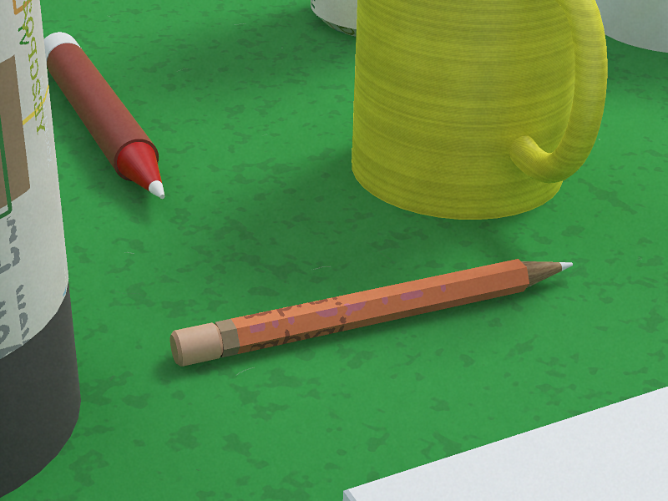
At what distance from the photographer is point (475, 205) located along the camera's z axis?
1.406 ft

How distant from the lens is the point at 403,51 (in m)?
0.408

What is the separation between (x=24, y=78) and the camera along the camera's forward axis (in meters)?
0.270

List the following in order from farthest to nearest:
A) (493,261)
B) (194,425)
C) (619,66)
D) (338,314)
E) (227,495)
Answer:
(619,66), (493,261), (338,314), (194,425), (227,495)

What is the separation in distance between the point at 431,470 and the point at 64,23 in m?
0.376

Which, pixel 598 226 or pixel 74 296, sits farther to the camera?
pixel 598 226

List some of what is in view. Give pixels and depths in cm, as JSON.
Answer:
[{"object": "marker", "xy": [103, 113], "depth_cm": 46.1}]

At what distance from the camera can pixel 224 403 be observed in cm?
34.0

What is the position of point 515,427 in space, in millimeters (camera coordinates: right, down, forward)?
(49, 48, 334)

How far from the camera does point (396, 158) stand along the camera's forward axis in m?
0.429

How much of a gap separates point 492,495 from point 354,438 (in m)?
0.067

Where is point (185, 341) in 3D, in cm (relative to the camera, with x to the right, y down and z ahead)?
(-4.2, 2.6, 34.8)

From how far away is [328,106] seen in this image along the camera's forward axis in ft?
1.673

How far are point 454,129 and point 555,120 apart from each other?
38 mm

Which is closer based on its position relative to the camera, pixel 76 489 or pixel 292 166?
pixel 76 489

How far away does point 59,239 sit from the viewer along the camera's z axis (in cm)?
30.4

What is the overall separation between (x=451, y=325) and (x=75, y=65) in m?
0.211

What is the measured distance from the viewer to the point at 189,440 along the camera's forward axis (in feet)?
1.071
